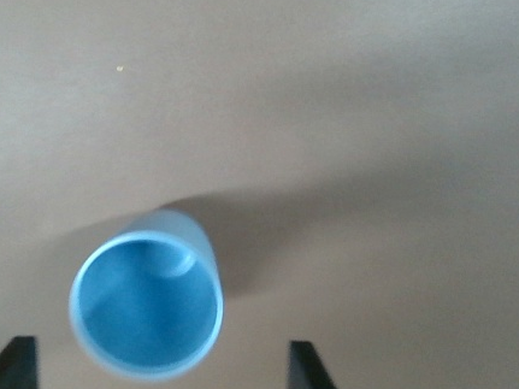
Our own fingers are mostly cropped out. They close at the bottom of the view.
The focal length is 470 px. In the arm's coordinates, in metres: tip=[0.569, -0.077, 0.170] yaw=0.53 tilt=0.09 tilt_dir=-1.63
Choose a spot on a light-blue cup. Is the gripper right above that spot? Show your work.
Light-blue cup: at (123, 330)
Going straight down, the gripper lands at: (190, 240)
Offset right in the image ~ -0.036 m
Offset up in the image ~ -0.033 m
Image right, in the arm's axes = (cos(yaw), sin(yaw)) = (cos(0.53), sin(0.53)) = (0.863, 0.506)
Image up, in the arm's axes = (-sin(yaw), cos(yaw)) = (-0.506, 0.863)
Move = offset right * image right + offset up * image up = -0.036 * (0.863, 0.506) + (-0.033) * (-0.506, 0.863) = (-0.014, -0.047) m
New position = tip + move = (0.569, -0.077) + (-0.014, -0.047) = (0.555, -0.124) m
Length of the move = sqrt((-0.014)**2 + (-0.047)**2) = 0.049 m
Lined up (within 0.02 m)? 0.049 >= 0.02, so no
